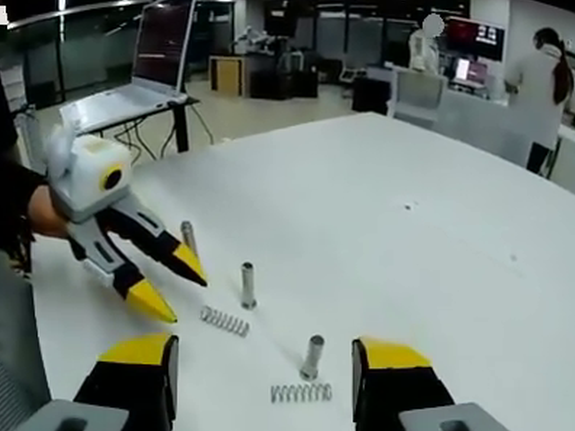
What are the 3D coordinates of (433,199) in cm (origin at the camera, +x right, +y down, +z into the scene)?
(29.5, -3.0, 56.9)

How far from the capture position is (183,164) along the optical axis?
25.75 inches

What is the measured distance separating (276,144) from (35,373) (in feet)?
2.371

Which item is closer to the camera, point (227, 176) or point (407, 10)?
point (227, 176)

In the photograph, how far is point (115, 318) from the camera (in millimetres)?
292

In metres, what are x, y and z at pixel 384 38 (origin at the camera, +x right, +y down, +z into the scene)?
(1.836, -3.198, 4.743)

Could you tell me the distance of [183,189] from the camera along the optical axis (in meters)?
0.558

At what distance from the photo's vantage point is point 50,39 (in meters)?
3.684

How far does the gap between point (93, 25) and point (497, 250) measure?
21.359 ft

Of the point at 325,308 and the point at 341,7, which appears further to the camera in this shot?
the point at 341,7

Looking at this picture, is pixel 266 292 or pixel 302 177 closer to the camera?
pixel 266 292

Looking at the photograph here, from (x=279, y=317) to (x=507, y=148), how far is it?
123.1 centimetres

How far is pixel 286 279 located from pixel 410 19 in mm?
6023

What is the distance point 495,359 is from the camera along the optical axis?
0.854ft

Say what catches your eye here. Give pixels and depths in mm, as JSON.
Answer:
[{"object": "laptop", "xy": [161, 42], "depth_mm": 598}]

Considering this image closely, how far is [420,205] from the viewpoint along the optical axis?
1.791 feet

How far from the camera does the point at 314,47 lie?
540.2cm

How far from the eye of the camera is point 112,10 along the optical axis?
163.36 inches
